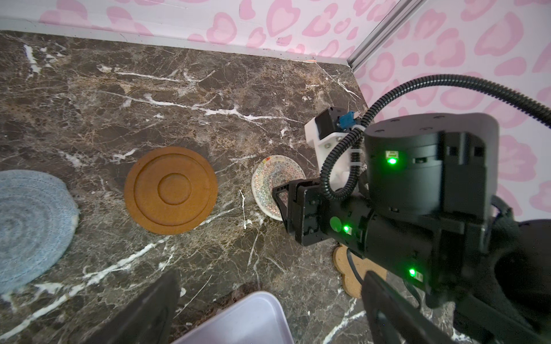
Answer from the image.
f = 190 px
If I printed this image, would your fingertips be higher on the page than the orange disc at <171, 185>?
no
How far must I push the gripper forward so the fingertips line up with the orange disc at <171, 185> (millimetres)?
approx. 158 mm
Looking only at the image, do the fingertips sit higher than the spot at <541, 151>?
no
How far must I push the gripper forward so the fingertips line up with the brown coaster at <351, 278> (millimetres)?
approx. 151 mm
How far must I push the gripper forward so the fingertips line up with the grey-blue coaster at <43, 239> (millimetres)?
approx. 84 mm
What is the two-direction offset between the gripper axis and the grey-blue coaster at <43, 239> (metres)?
left 0.222 m, down 0.054 m
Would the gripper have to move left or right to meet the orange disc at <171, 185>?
left
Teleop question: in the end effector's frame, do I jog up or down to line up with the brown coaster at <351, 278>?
down
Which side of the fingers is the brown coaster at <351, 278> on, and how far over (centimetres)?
right 14.2 cm
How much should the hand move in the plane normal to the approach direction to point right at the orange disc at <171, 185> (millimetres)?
left 124 mm, down 41 mm
